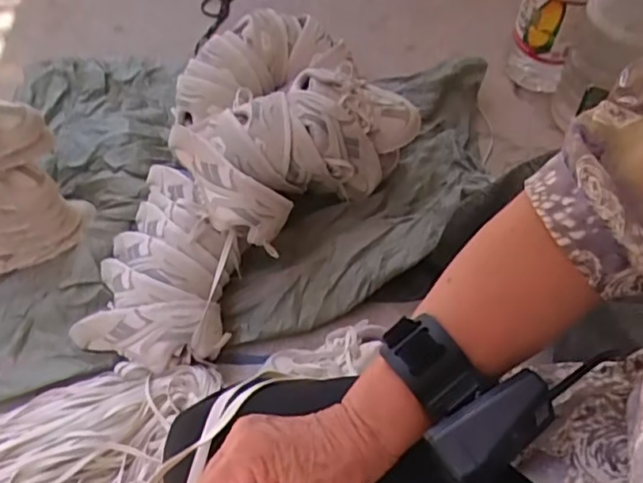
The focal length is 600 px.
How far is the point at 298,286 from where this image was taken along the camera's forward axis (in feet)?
3.104

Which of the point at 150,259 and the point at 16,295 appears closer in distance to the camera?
the point at 150,259

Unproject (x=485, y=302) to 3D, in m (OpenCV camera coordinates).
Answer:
(0.091, 0.034, 0.333)

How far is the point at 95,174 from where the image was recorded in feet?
3.713

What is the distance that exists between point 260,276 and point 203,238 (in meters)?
0.145

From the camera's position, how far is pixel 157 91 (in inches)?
52.01

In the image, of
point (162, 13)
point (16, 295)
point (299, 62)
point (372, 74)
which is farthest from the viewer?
point (372, 74)

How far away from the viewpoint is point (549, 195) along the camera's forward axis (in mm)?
321

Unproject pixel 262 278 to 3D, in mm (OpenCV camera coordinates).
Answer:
(-96, 60, 977)

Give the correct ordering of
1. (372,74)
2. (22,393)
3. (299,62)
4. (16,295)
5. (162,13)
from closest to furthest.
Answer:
(22,393)
(16,295)
(299,62)
(162,13)
(372,74)

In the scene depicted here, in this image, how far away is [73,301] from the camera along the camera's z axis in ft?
3.144

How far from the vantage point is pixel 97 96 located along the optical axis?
1251mm

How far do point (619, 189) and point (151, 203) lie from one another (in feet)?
2.686

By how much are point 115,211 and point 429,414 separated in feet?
2.807

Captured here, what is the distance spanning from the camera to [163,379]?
2.657 feet

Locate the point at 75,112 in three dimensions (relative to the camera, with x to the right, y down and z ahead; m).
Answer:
(-0.490, -0.257, 1.212)

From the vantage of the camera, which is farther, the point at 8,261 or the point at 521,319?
the point at 8,261

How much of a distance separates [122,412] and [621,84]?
34.35 inches

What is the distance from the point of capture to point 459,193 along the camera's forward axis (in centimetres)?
92.5

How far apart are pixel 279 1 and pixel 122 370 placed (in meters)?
1.159

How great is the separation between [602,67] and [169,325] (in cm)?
93.9

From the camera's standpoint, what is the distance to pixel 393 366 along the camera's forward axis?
33.2 cm

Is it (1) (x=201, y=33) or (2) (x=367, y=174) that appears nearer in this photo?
(2) (x=367, y=174)
